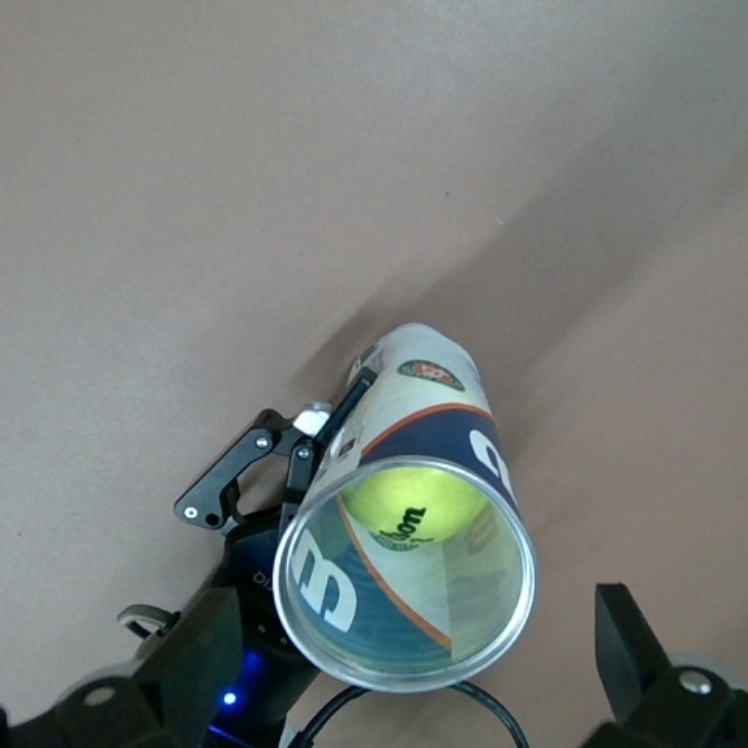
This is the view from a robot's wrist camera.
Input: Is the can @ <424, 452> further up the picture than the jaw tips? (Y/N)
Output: Y
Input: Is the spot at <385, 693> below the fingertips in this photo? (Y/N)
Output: Y
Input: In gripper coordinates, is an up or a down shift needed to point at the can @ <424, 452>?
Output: up
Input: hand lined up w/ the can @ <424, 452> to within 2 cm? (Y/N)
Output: N
